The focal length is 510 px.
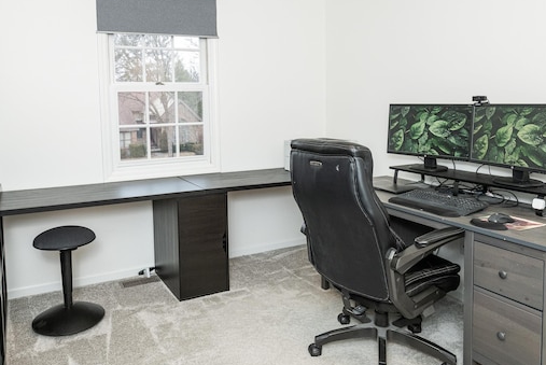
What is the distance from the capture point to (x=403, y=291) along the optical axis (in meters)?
2.23

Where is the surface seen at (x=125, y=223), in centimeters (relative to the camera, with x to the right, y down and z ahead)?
(-109, 30, 370)

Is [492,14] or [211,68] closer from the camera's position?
[492,14]

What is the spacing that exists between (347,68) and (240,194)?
52.7 inches

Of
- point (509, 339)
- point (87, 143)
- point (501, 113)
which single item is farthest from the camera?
point (87, 143)

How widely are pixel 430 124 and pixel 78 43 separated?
233cm

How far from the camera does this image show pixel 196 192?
3234 mm

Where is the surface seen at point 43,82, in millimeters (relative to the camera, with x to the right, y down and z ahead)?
(-1505, -657, 3300)

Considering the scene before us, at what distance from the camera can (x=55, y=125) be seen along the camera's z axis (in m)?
3.36

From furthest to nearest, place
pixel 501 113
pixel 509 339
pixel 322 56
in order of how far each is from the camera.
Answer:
pixel 322 56 > pixel 501 113 > pixel 509 339

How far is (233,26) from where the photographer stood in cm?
395

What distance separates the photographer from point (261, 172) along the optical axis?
13.3 feet

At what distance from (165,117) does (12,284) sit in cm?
158

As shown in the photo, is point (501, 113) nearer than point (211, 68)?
Yes

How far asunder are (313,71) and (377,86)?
2.32ft

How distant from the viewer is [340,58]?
13.9 feet

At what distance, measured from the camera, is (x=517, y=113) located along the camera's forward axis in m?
2.59

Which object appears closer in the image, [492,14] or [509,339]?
[509,339]

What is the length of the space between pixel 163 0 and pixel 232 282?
2.05 meters

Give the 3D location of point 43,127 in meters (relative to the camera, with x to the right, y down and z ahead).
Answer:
(-1.52, -0.36, 3.33)

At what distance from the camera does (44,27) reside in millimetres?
3265

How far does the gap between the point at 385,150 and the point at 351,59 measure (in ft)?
2.66

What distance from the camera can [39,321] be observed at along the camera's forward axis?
2.90 metres
